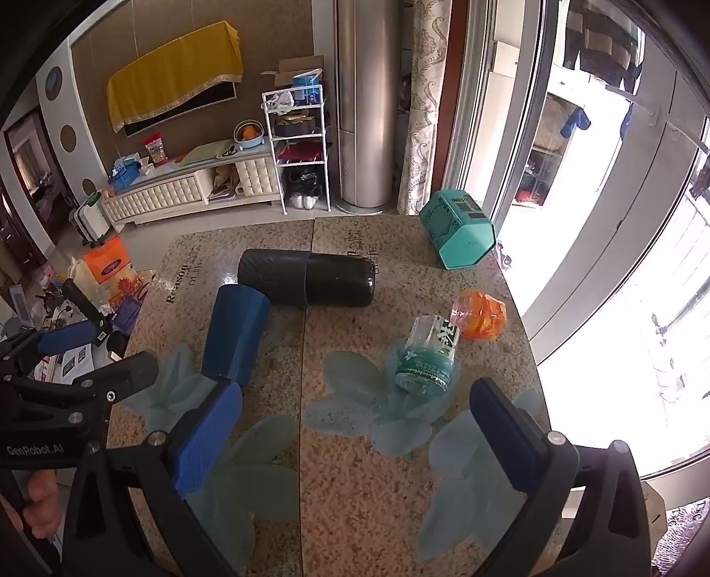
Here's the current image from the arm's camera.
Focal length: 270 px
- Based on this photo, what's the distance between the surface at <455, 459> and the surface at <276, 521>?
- 22 centimeters
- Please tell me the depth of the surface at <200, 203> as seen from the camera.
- 172 centimeters
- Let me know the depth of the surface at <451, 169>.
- 142 centimeters
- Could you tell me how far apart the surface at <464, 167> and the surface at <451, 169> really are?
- 9 centimeters
